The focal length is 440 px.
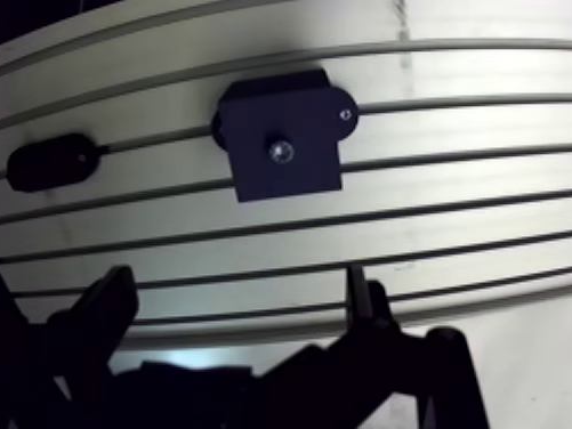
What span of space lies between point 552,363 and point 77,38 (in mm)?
650

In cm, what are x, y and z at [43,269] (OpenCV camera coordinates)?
(-27.4, 6.0, 43.6)

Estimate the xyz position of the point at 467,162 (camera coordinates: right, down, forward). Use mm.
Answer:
(161, -47, 364)

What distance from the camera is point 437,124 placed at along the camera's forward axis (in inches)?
13.76

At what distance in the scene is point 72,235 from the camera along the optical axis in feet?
1.355

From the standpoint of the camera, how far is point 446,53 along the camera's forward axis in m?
0.320

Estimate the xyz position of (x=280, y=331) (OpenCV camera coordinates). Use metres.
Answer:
(-0.007, 0.125, 0.459)

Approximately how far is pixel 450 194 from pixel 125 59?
30.9 cm

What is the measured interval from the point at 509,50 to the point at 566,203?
17.4 centimetres

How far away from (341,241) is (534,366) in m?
0.327

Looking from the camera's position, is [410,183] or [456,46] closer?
[456,46]

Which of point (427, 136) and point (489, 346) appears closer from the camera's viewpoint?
point (427, 136)

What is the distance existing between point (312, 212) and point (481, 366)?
29.6 cm

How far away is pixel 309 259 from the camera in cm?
41.7

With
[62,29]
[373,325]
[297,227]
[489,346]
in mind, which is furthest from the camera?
[489,346]

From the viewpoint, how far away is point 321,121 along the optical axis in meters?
0.281

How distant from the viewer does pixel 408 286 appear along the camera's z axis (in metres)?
0.431

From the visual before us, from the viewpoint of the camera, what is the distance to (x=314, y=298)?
439 millimetres

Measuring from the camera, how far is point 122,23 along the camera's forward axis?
0.314 metres

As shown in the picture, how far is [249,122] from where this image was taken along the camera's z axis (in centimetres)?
28.3

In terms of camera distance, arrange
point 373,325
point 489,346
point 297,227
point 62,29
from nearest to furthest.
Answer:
point 373,325 < point 62,29 < point 297,227 < point 489,346

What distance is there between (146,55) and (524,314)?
46.8cm
